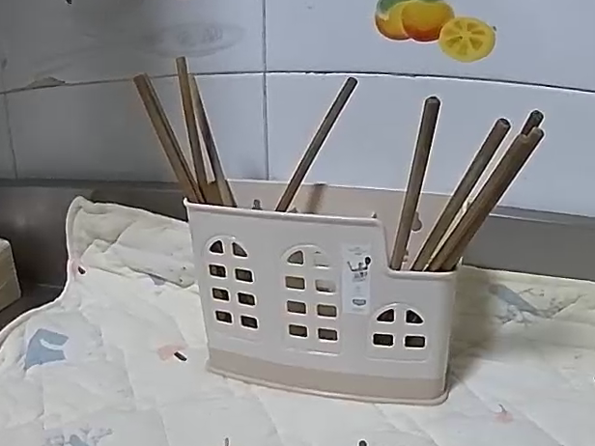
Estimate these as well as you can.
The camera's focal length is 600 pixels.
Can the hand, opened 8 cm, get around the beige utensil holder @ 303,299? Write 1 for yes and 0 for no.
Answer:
0
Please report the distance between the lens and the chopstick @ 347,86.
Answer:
Somewhere near 46.8 cm.
